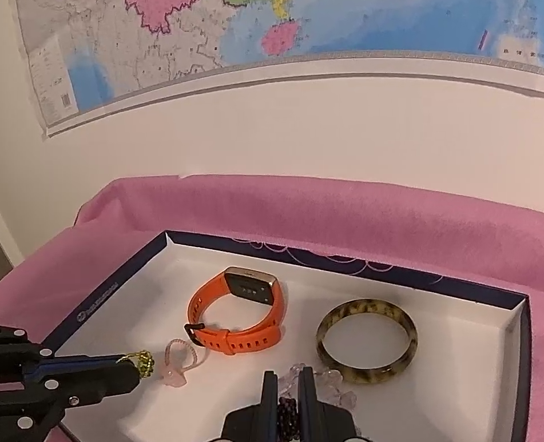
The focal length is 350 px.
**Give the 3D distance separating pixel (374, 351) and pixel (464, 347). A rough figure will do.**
~57mm

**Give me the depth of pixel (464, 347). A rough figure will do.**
~179mm

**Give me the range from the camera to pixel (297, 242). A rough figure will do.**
~332mm

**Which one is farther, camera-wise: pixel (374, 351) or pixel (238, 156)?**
Pixel (238, 156)

